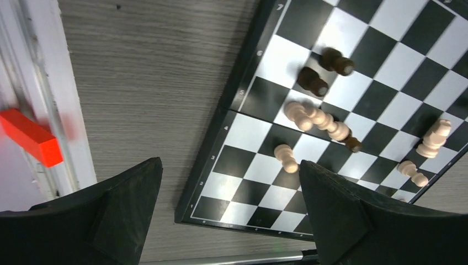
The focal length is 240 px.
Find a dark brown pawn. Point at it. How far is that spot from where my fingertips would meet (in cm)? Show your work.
Where the fingertips would meet: pixel (228, 162), depth ~ 14.9 cm
Dark brown pawn: pixel (310, 82), depth ~ 17.2 cm
Ahead = object depth - fingertip depth = 17.2 - 14.9 = 2.3 cm
Right of the fingertips ~ 5.9 cm
Down from the fingertips ~ -5.5 cm
Total distance = sqrt(ahead**2 + right**2 + down**2) = sqrt(2.3**2 + 5.9**2 + (-5.5)**2) = 8.4 cm
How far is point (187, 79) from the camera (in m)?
0.190
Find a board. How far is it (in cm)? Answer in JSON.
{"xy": [403, 90], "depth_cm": 20.7}
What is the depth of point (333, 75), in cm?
18.9
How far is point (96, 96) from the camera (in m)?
0.187
